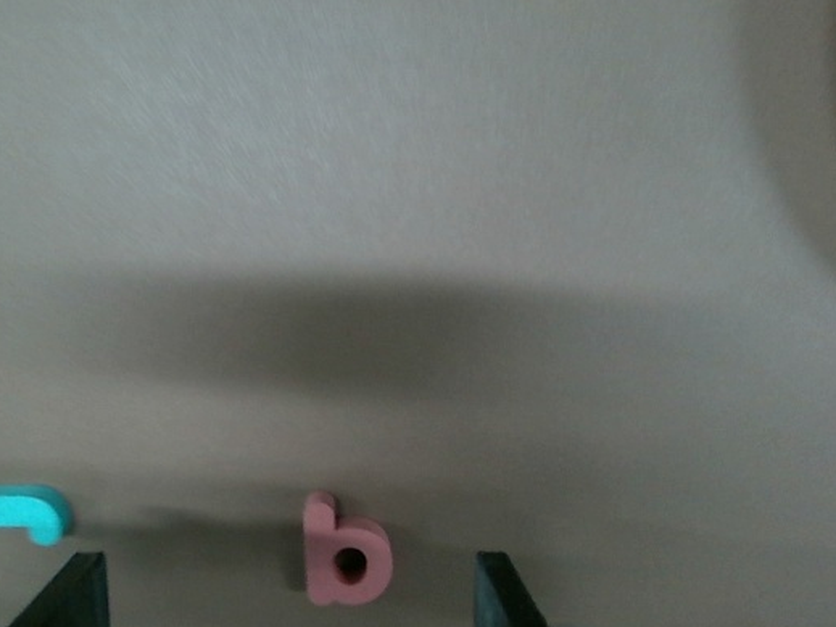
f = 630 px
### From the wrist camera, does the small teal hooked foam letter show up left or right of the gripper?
Left

